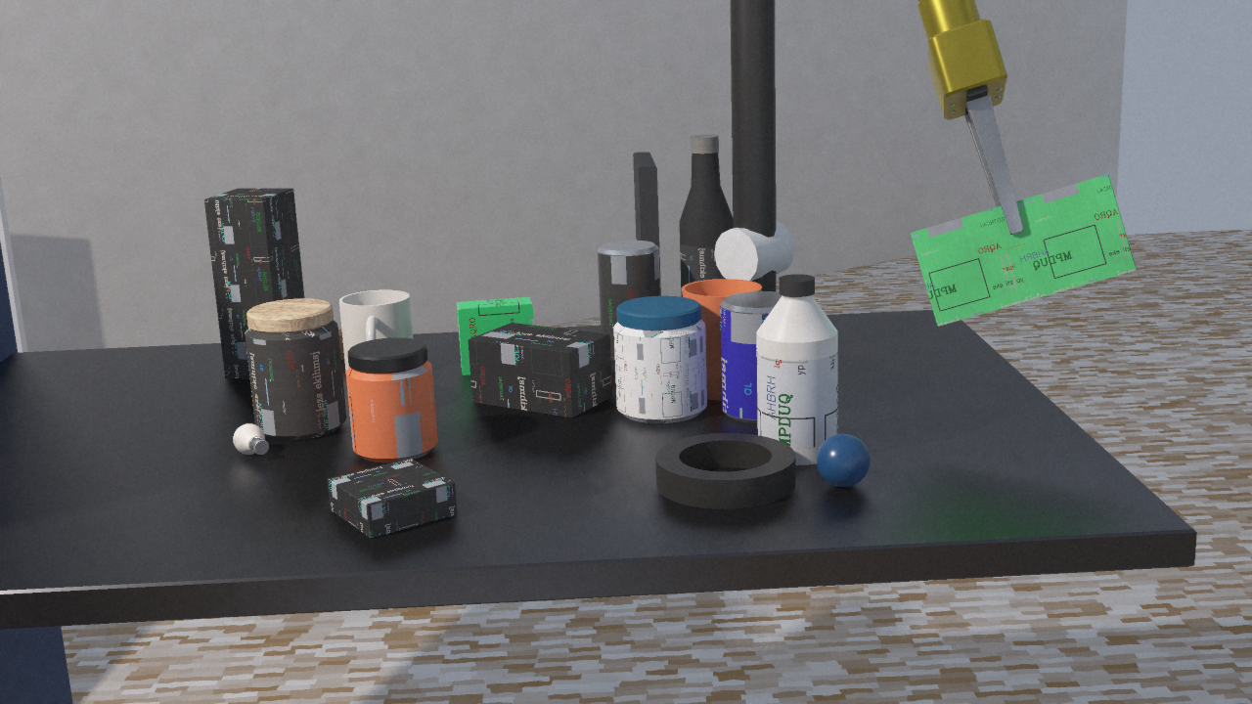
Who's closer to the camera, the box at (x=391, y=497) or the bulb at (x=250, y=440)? Looking at the box at (x=391, y=497) and the bulb at (x=250, y=440), what sits nearer the lens is the box.
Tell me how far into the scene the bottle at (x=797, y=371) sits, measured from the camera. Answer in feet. In camera coordinates, the bottle at (x=797, y=371) has a depth of 3.9 feet.
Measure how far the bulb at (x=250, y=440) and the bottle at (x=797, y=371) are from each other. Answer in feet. distance from the bulb at (x=250, y=440) to the bottle at (x=797, y=371) is roughly 1.6 feet
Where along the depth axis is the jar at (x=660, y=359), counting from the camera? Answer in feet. The z-distance from the camera to the jar at (x=660, y=359) is 4.3 feet.
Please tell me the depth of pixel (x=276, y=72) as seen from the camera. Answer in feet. The image puts pixel (x=276, y=72) at a depth of 14.0 feet.
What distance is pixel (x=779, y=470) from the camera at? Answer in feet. The camera depth at pixel (x=779, y=470) is 3.7 feet.
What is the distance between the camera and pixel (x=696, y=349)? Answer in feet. The range from the camera to pixel (x=696, y=349) is 4.3 feet.
